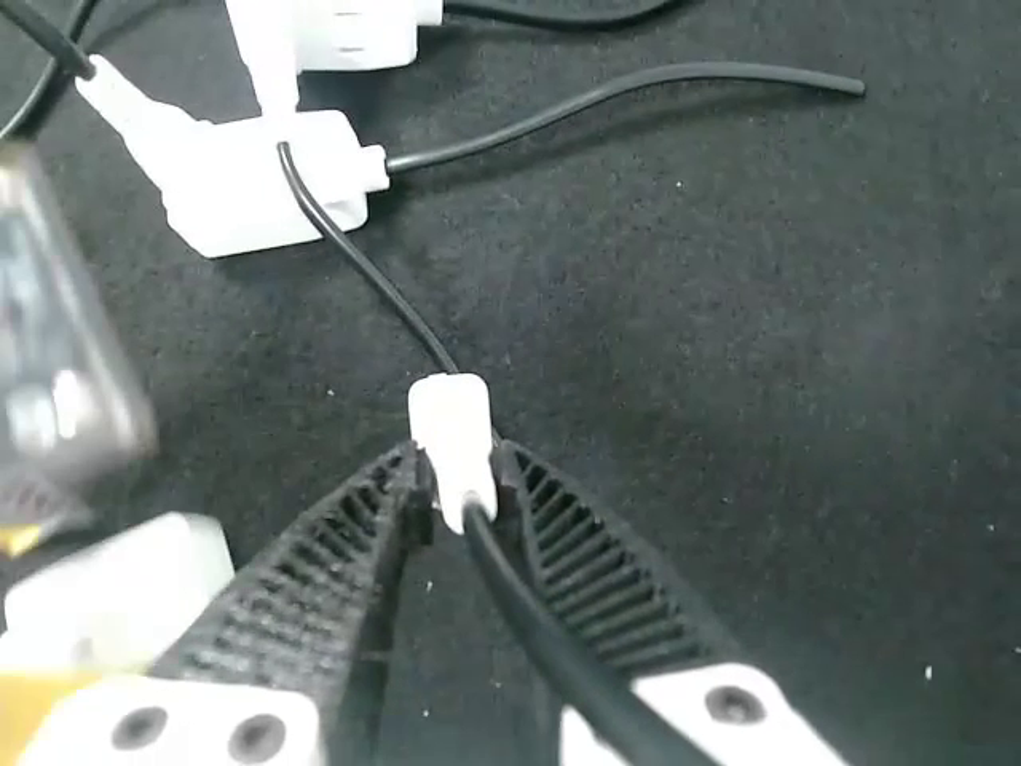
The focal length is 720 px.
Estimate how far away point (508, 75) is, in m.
0.20
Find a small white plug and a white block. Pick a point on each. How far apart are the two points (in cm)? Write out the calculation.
Small white plug: at (457, 418), depth: about 13.3 cm
White block: at (254, 177), depth: about 18.2 cm
Difference across the image: about 7.9 cm
Depth difference = 18.2 - 13.3 = 4.9 cm
Total distance = sqrt(difference across the image^2 + depth difference^2) = sqrt(7.9^2 + 4.9^2) = 9.3 cm
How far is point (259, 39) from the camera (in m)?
0.18
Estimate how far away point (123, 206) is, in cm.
21.0
